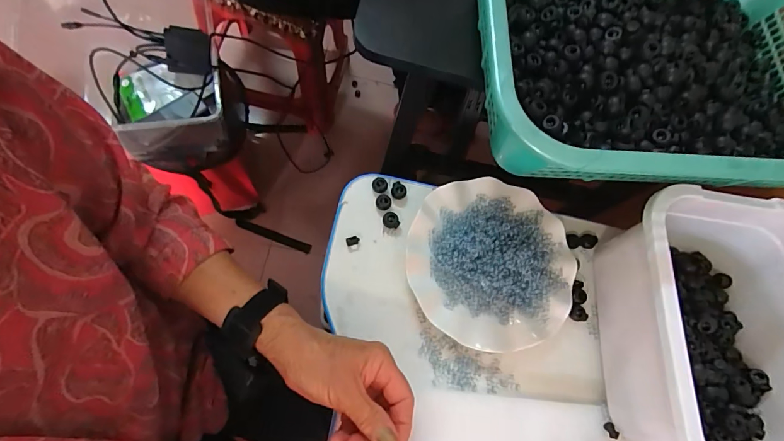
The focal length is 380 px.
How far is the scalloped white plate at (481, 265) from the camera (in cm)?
40.8
